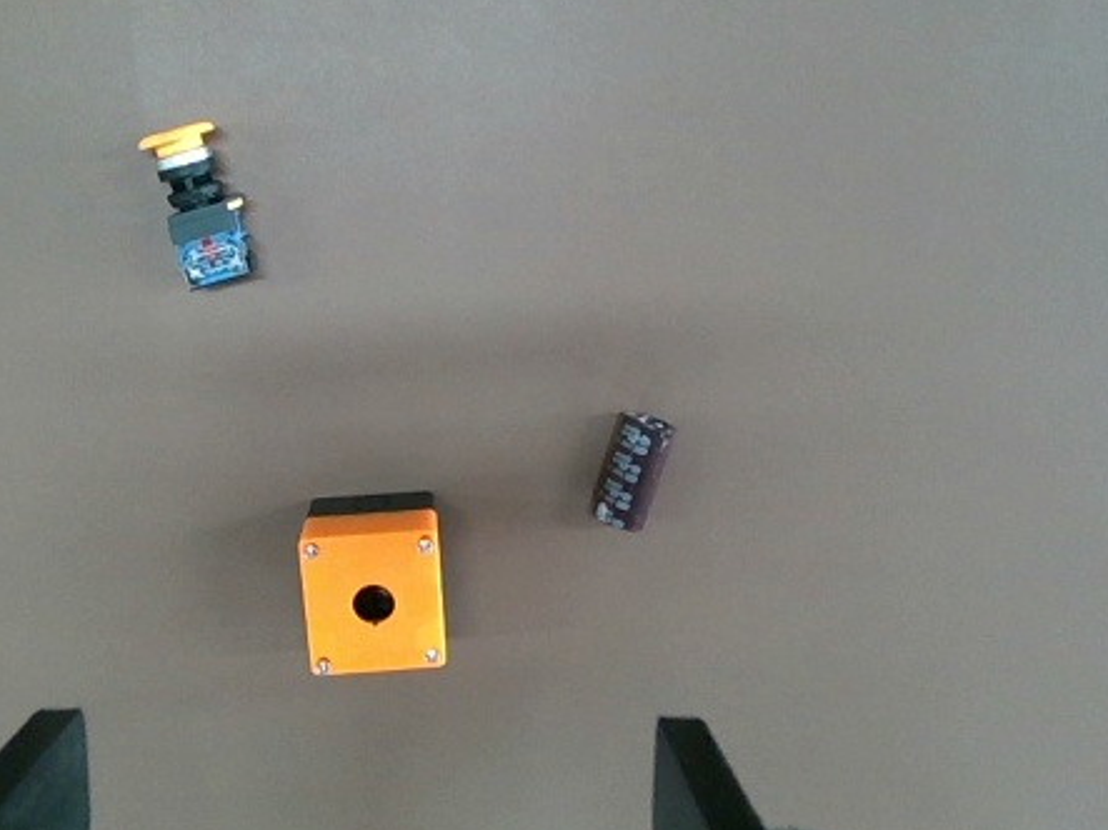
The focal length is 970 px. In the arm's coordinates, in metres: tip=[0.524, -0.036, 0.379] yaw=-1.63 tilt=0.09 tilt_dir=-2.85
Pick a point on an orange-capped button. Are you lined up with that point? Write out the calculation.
Orange-capped button: at (201, 216)
Going straight down, the gripper lands at: (396, 362)
Offset right in the picture ~ -0.096 m
Offset up in the picture ~ 0.081 m
Picture right, in the arm's axes = (cos(yaw), sin(yaw)) = (cos(-1.63), sin(-1.63)) = (-0.059, -0.998)
Picture up, in the arm's axes = (-sin(yaw), cos(yaw)) = (0.998, -0.059)
Move = offset right * picture right + offset up * picture up = -0.096 * (-0.059, -0.998) + 0.081 * (0.998, -0.059) = (0.087, 0.091) m
New position = tip + move = (0.524, -0.036) + (0.087, 0.091) = (0.611, 0.055) m
Distance to move = sqrt(0.087**2 + 0.091**2) = 0.126 m
Lined up (within 0.02 m)? 0.126 >= 0.02, so no
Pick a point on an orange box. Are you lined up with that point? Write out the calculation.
Orange box: at (376, 588)
Going straight down, the gripper lands at: (396, 362)
Offset right in the picture ~ -0.013 m
Offset up in the picture ~ -0.115 m
Picture right, in the arm's axes = (cos(yaw), sin(yaw)) = (cos(-1.63), sin(-1.63)) = (-0.059, -0.998)
Picture up, in the arm's axes = (-sin(yaw), cos(yaw)) = (0.998, -0.059)
Move = offset right * picture right + offset up * picture up = -0.013 * (-0.059, -0.998) + (-0.115) * (0.998, -0.059) = (-0.114, 0.020) m
New position = tip + move = (0.524, -0.036) + (-0.114, 0.020) = (0.410, -0.016) m
Distance to move = sqrt((-0.114)**2 + 0.020**2) = 0.116 m
Lined up (within 0.02 m)? 0.116 >= 0.02, so no
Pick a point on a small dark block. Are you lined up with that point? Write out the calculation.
Small dark block: at (631, 466)
Going straight down, the gripper lands at: (396, 362)
Offset right in the picture ~ 0.127 m
Offset up in the picture ~ -0.057 m
Picture right, in the arm's axes = (cos(yaw), sin(yaw)) = (cos(-1.63), sin(-1.63)) = (-0.059, -0.998)
Picture up, in the arm's axes = (-sin(yaw), cos(yaw)) = (0.998, -0.059)
Move = offset right * picture right + offset up * picture up = 0.127 * (-0.059, -0.998) + (-0.057) * (0.998, -0.059) = (-0.064, -0.123) m
New position = tip + move = (0.524, -0.036) + (-0.064, -0.123) = (0.460, -0.159) m
Distance to move = sqrt((-0.064)**2 + (-0.123)**2) = 0.139 m
Lined up (within 0.02 m)? 0.139 >= 0.02, so no
